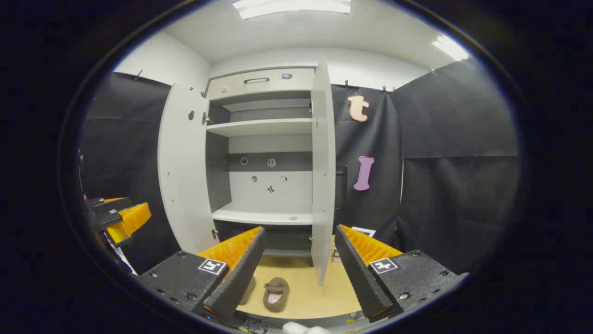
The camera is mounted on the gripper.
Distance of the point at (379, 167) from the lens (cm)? 104.2cm
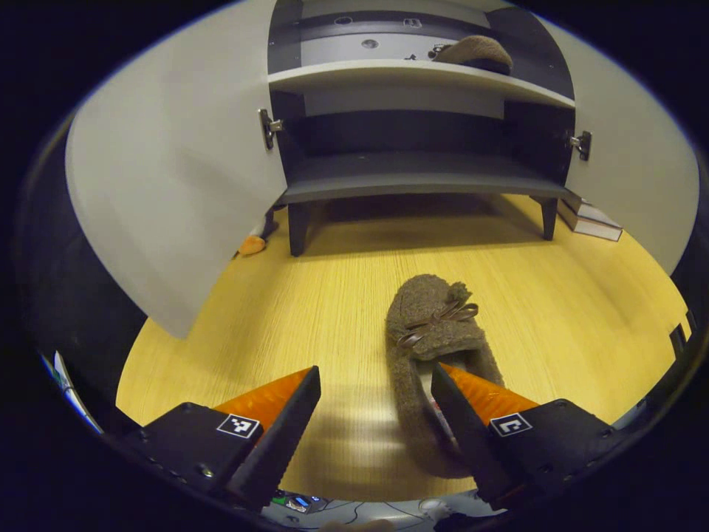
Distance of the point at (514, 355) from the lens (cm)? 18.7cm
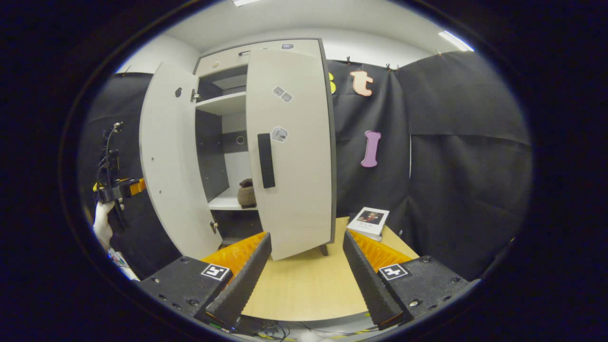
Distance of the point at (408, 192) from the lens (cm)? 107.0cm
